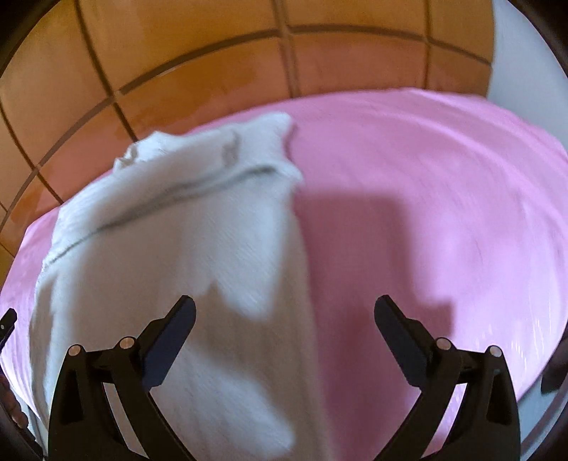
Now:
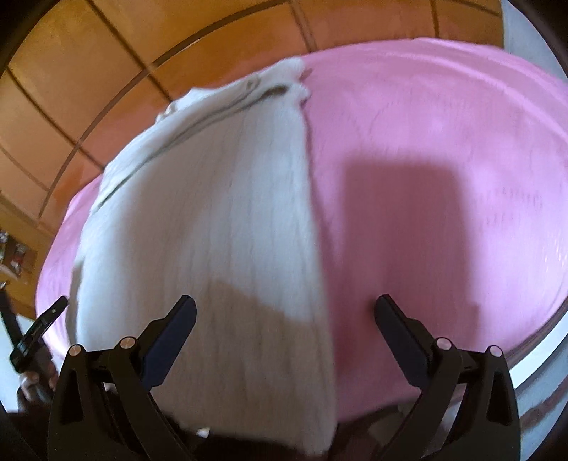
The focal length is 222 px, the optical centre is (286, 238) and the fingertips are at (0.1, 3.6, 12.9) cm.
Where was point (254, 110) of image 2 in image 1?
[233, 193]
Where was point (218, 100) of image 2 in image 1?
[185, 167]
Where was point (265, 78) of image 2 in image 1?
[245, 148]
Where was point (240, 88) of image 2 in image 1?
[213, 156]
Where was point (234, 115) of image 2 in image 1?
[206, 195]
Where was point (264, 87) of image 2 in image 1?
[245, 166]
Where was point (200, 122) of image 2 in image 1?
[161, 196]
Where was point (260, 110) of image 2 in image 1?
[241, 195]
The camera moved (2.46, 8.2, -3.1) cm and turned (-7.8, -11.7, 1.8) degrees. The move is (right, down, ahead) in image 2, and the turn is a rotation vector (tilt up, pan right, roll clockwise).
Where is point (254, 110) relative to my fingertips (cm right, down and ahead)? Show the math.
In image 1: (233, 193)
Lens distortion: too large to triangulate
Depth ≈ 21.2 cm
Right of the camera ≈ -3.5 cm
Down from the camera ≈ -14.0 cm
Offset = (right, down, depth) - fingertips = (-3.5, -14.0, 21.2) - (0.1, 3.6, 12.9) = (-3.6, -17.6, 8.3) cm
Between the fingers? no
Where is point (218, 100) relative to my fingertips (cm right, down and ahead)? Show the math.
In image 1: (185, 167)
Lens distortion: too large to triangulate
Depth ≈ 23.6 cm
Right of the camera ≈ -8.6 cm
Down from the camera ≈ -17.7 cm
Offset = (right, down, depth) - fingertips = (-8.6, -17.7, 23.6) - (0.1, 3.6, 12.9) = (-8.7, -21.3, 10.7) cm
Between the fingers? no
